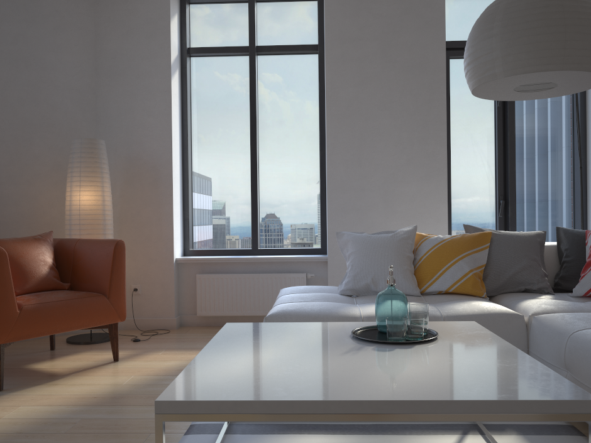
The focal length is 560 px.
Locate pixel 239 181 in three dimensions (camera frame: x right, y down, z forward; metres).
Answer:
(-0.52, -0.37, 5.17)

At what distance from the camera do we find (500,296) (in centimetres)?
339

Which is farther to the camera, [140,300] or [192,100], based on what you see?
[192,100]

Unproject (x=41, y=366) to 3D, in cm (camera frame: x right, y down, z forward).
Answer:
(-161, 92, 353)

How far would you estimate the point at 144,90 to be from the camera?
186 inches

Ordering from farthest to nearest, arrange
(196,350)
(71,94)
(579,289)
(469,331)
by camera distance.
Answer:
(71,94) > (196,350) > (579,289) > (469,331)

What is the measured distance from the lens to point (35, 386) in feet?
10.1

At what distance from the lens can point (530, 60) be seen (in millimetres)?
2181

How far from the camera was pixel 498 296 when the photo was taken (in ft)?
11.2

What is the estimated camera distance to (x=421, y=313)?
2.13 m

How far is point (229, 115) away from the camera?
17.0 feet

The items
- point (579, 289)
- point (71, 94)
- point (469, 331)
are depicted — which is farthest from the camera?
point (71, 94)

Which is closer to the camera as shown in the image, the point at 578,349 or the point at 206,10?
the point at 578,349

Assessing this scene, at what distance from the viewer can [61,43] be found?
15.0ft

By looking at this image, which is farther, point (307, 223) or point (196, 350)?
point (307, 223)

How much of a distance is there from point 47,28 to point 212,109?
1.49 metres

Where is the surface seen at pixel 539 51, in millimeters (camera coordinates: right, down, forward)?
(946, -657, 2161)

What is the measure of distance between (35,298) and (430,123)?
3.24 m

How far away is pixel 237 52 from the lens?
5.10 meters

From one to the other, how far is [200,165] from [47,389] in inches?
103

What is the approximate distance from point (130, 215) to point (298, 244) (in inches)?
59.4

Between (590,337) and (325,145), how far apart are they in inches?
124

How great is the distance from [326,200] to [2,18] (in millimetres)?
2920
